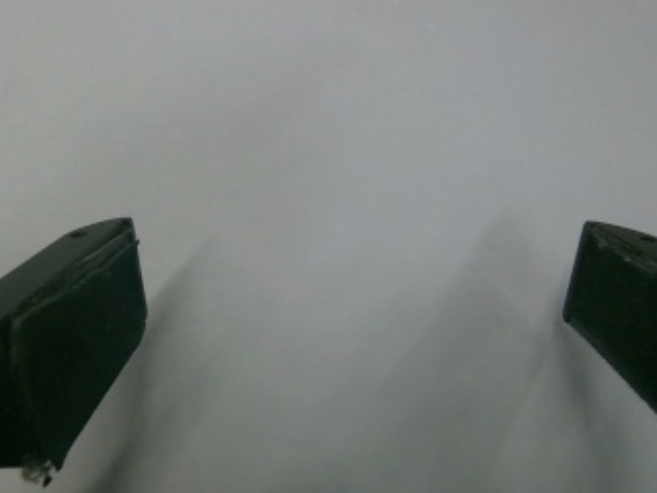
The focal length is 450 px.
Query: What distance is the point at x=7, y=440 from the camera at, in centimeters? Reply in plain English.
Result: From the viewpoint of this photo, the point at x=7, y=440 is 6.1 centimeters away.
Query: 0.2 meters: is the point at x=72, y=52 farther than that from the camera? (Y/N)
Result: N
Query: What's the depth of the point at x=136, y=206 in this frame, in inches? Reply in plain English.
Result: From the viewpoint of this photo, the point at x=136, y=206 is 4.7 inches away.
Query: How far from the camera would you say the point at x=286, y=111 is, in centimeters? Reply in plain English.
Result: The camera sees the point at x=286, y=111 at a depth of 13.6 centimeters.
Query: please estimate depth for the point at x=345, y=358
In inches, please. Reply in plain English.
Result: Looking through the camera, the point at x=345, y=358 is about 4.1 inches away.
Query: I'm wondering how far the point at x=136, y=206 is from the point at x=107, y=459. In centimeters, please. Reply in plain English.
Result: distance from the point at x=107, y=459 to the point at x=136, y=206 is roughly 6.2 centimeters
